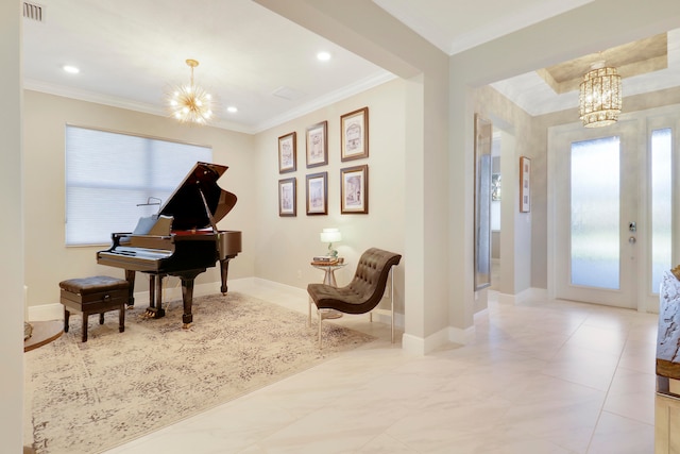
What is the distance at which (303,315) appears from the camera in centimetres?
431

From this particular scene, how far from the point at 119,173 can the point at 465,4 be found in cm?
496

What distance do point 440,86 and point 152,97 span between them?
404 centimetres

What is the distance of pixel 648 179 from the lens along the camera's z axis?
424cm

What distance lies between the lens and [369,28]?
2441 mm

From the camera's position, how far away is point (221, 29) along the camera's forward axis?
3.03 metres

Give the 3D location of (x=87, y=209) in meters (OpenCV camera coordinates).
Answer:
(-3.57, -0.24, 4.64)

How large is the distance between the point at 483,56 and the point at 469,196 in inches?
50.6

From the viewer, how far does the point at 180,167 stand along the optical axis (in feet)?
18.0

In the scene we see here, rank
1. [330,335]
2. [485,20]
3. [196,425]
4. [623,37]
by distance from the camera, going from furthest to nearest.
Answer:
1. [330,335]
2. [485,20]
3. [623,37]
4. [196,425]

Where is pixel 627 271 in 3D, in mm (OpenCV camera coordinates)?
(3916, 608, 4469)

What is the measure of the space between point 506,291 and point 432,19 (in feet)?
12.5

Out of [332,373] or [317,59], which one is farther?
[317,59]

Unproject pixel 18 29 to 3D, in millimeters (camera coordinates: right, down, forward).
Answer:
(-1068, -657, 1090)

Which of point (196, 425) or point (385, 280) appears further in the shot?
point (385, 280)

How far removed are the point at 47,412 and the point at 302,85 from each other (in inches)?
160

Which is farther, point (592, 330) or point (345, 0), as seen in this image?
point (592, 330)

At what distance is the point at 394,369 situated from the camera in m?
2.70

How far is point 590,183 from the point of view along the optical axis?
188 inches

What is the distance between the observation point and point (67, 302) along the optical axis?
3439 millimetres

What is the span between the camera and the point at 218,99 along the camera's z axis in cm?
484

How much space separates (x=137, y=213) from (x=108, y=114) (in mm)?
1473

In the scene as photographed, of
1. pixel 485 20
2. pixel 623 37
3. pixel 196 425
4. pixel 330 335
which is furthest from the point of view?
pixel 330 335
